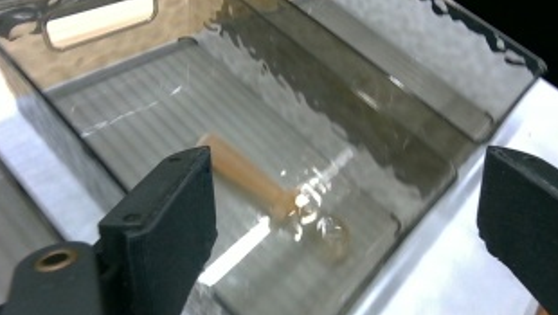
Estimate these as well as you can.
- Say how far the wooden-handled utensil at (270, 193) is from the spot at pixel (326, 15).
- 25.3 centimetres
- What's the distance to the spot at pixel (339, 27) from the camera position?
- 42.3 centimetres
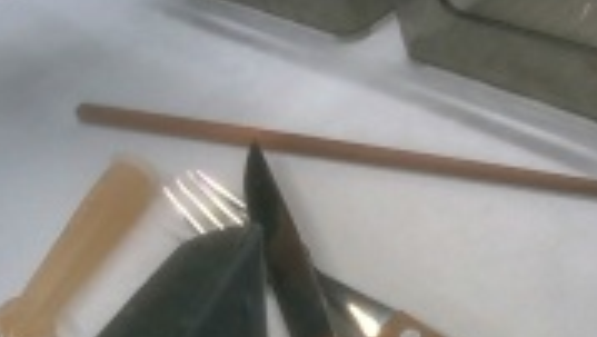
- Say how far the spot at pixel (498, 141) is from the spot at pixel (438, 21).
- 5.8 centimetres
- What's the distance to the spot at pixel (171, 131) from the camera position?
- 32.8 centimetres
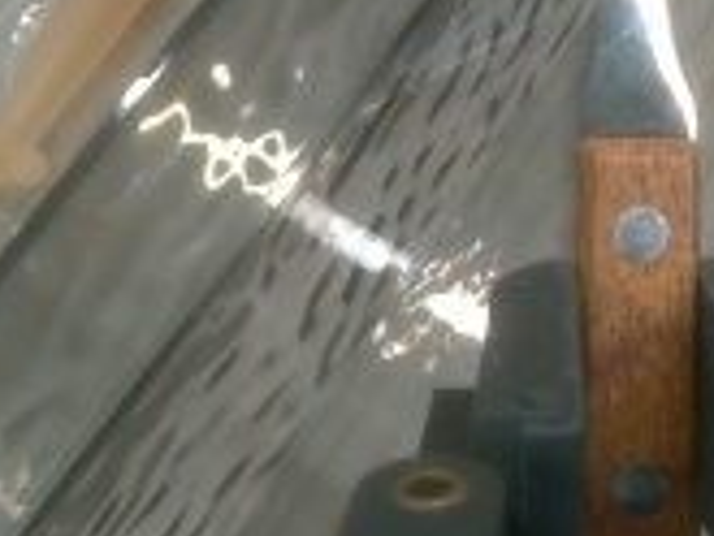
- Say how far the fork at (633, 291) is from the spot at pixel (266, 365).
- 11.2 centimetres
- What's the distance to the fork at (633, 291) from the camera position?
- 8.2 centimetres
